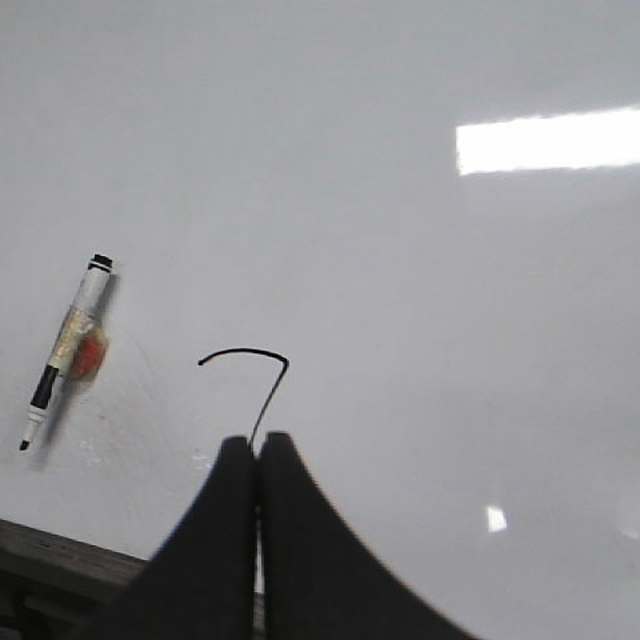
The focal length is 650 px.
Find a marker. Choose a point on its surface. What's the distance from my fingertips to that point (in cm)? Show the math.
Where the fingertips would meet: pixel (259, 483), depth ~ 11.7 cm
Marker: pixel (80, 320), depth ~ 42.9 cm
Ahead = object depth - fingertip depth = 42.9 - 11.7 = 31.2 cm
Right of the fingertips ~ -11.6 cm
Down from the fingertips ~ -2.2 cm
Distance = sqrt(ahead**2 + right**2 + down**2) = sqrt(31.2**2 + (-11.6)**2 + (-2.2)**2) = 33.4 cm
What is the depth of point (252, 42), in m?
0.45
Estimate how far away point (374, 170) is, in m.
0.39
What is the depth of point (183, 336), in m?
0.42
